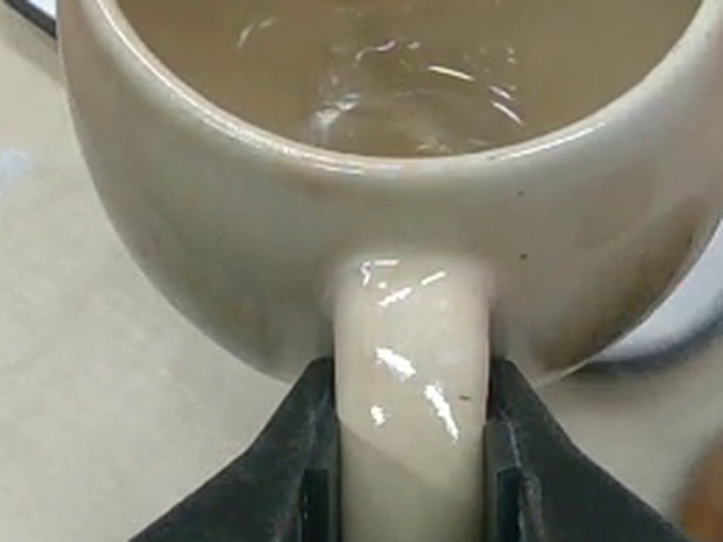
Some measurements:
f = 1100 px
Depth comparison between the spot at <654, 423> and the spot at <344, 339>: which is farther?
the spot at <654, 423>
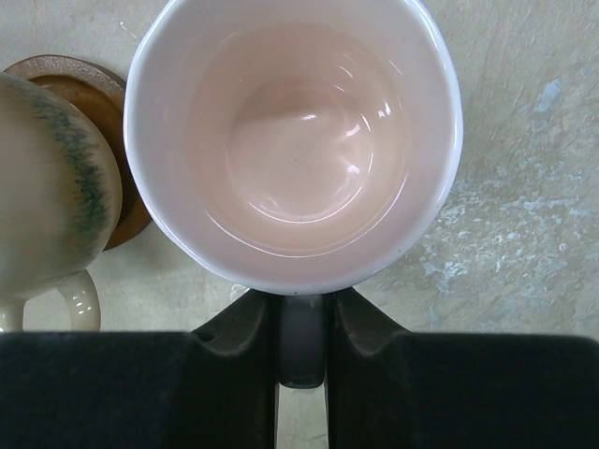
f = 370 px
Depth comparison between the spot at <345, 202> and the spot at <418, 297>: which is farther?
the spot at <418, 297>
